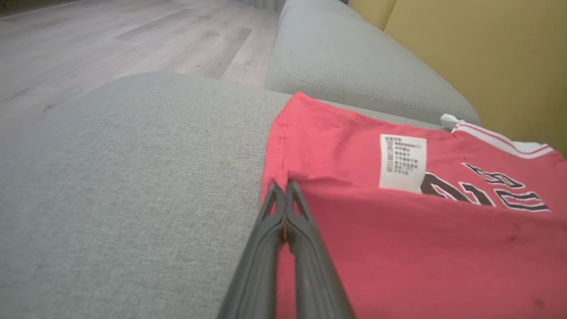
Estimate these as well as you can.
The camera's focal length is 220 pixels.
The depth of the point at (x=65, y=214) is 13.3 centimeters.
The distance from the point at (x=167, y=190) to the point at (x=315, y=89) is 40.1 centimeters.
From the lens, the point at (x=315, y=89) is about 47.4 centimeters away.
